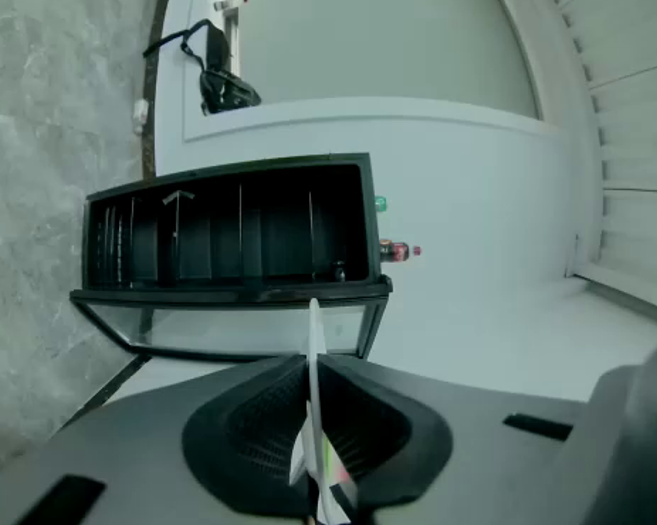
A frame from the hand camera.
Estimate the camera's range to point 481,179. Give it in inches. Number only.

37.7

Which is at a greater distance from the camera, point 161,355 or point 327,295?

point 161,355

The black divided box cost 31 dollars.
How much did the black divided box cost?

31 dollars

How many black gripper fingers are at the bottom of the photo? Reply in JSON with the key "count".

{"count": 2}

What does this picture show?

A gripper with black fingers holds a thin, mostly white item near an open black box with dividers on a white surface, with bottles and a black cabled item nearby.

Can you tell how far point 138,263 is from the camera? Give it in inches. Number only.

28.0

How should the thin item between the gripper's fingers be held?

Gently, so it doesn't crease

Is point 497,251 further back in the scene than the point @ 220,83?

Yes.

